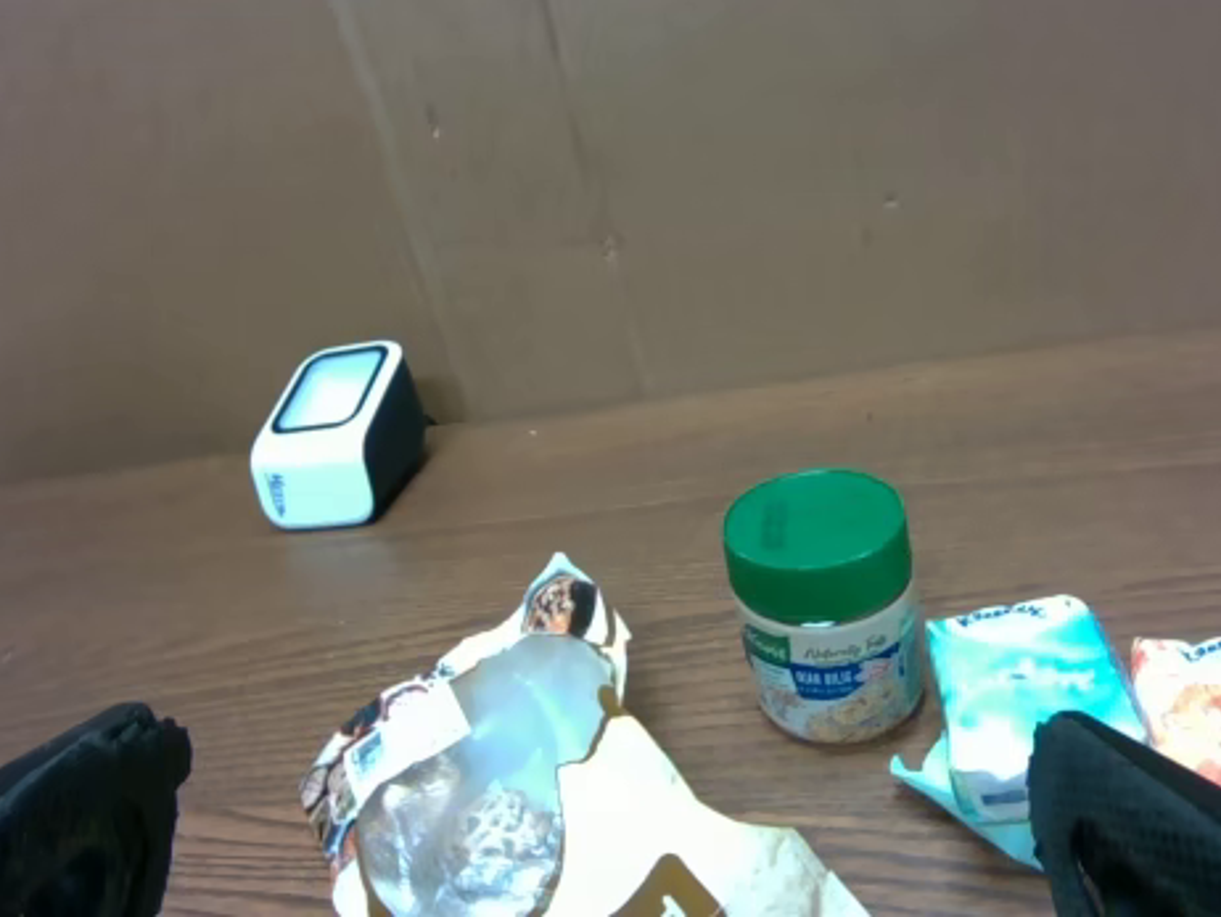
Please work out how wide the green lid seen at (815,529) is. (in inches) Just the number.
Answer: 2.5
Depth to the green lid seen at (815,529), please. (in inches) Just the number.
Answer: 11.8
